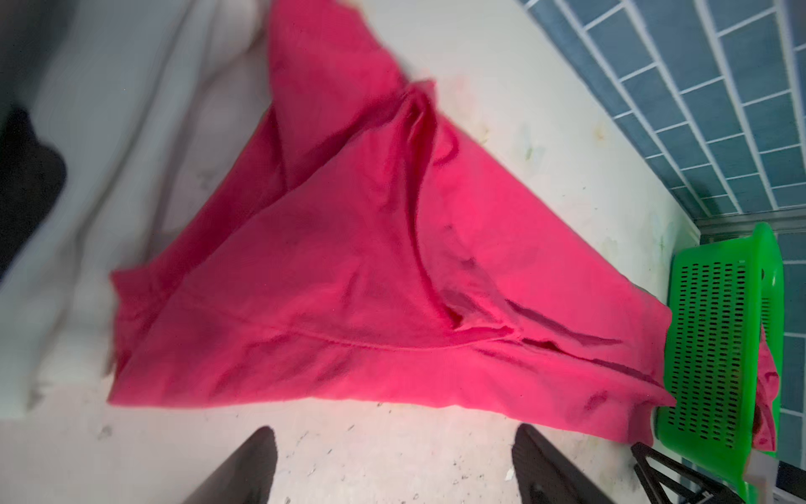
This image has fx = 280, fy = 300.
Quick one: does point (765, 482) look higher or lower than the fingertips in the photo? lower
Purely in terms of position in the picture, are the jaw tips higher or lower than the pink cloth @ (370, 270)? lower
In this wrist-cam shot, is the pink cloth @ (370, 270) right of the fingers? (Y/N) N
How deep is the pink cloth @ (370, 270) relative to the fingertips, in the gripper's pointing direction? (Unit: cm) 8.8 centimeters
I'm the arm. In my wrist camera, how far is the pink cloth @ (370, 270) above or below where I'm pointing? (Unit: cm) 1.5 centimeters up
